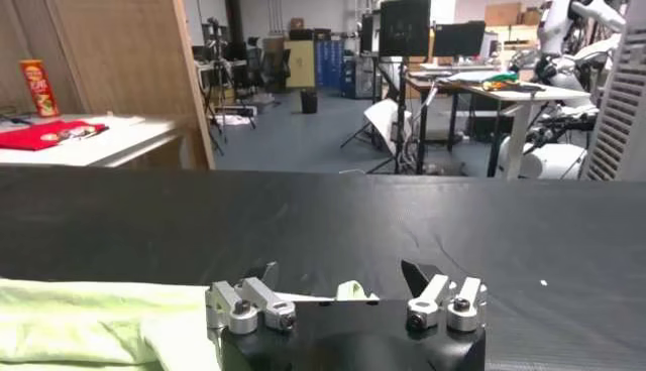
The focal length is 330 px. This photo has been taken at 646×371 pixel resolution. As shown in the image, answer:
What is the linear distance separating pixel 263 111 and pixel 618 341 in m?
5.55

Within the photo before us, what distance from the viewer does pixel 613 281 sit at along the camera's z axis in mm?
332

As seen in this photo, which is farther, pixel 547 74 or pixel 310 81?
pixel 310 81

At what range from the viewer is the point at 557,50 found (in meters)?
2.20

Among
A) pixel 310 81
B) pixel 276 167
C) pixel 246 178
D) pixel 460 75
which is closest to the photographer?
pixel 246 178

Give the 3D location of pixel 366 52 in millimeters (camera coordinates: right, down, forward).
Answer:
(367, -1203, 2885)

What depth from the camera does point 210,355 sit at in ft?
0.83

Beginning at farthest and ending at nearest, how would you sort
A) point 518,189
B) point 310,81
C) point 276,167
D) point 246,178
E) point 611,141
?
point 310,81
point 276,167
point 611,141
point 246,178
point 518,189

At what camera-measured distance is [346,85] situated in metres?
6.35

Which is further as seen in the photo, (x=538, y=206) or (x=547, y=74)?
(x=547, y=74)

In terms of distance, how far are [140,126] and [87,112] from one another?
58.1 cm

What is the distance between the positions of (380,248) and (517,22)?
6717 mm

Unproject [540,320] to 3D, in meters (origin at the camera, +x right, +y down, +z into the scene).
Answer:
(0.191, 0.114, 0.291)

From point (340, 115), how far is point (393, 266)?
4.70m

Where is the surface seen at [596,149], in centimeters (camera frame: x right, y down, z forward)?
(96.3, -14.7, 116.7)

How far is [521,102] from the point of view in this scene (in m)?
1.31

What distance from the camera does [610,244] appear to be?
0.39m

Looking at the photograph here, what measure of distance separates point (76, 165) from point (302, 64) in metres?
6.86

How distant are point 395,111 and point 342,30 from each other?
14.161 ft

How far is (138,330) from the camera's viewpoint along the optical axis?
0.906ft

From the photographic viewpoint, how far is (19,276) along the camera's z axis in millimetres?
376

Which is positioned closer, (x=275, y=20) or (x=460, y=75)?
(x=460, y=75)

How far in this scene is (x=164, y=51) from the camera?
1402 mm
